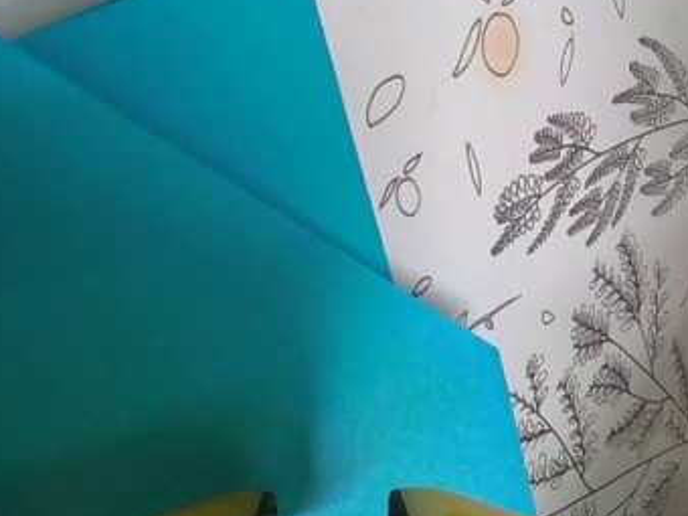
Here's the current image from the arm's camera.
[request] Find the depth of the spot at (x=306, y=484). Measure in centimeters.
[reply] The camera is 9.7 centimeters from the spot at (x=306, y=484).
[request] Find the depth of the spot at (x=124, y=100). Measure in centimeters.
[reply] It's 7.4 centimeters away.
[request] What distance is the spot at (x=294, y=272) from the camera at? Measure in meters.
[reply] I'd estimate 0.089 meters.
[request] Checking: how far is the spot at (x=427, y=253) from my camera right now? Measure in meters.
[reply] Maybe 0.112 meters.
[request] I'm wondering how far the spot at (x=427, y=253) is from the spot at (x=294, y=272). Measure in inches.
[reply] Looks like 1.2 inches.
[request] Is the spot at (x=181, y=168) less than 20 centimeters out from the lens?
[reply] Yep
